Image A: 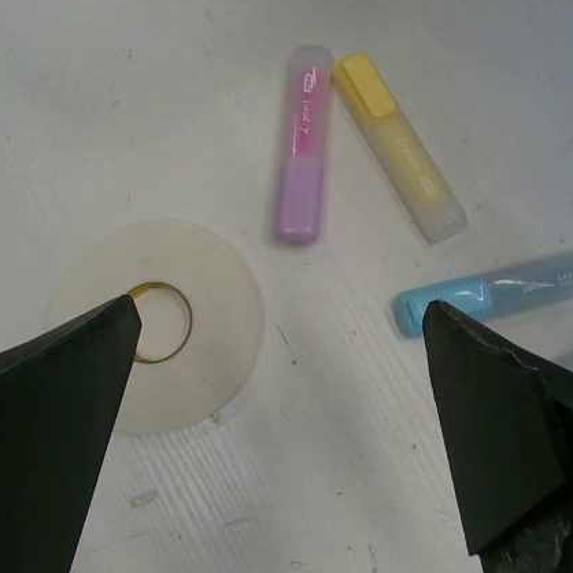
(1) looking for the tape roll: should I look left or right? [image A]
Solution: left
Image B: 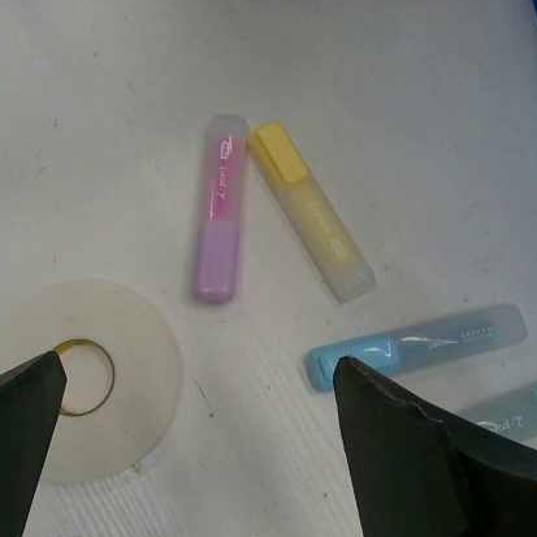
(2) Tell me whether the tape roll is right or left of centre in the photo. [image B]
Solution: left
